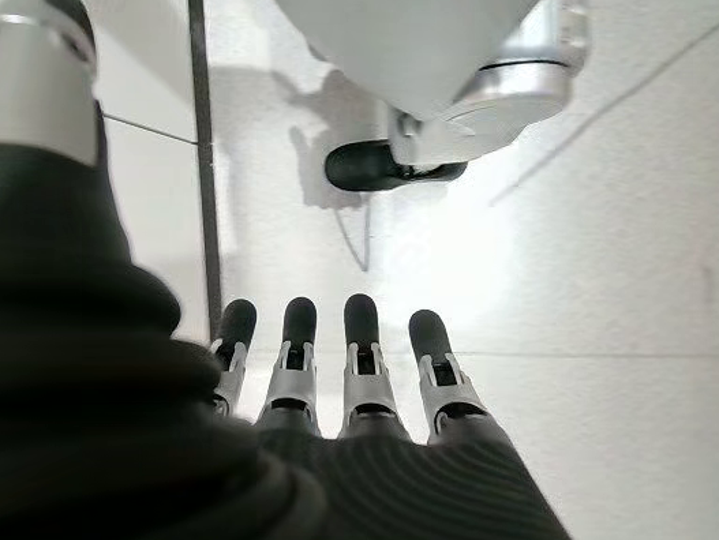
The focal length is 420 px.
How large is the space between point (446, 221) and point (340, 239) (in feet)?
0.466

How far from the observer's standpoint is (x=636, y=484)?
24.51 inches

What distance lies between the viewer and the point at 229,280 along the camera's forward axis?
1.962ft

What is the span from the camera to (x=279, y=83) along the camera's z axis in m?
0.552

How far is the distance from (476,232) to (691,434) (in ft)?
1.158

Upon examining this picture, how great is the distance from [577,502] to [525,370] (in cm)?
18.0

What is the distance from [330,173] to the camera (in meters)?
0.548

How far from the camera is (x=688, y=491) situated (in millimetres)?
622

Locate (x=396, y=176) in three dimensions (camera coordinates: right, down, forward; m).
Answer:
(0.045, -0.116, 0.528)

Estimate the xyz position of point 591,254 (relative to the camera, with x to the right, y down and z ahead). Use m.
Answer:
(0.283, -0.023, 0.574)

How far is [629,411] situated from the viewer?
0.607 m

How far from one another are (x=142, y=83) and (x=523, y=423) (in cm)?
60.5

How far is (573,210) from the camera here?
1.857 feet

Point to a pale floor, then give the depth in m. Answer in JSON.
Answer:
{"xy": [631, 225], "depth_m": 0.566}

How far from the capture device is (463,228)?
576 millimetres
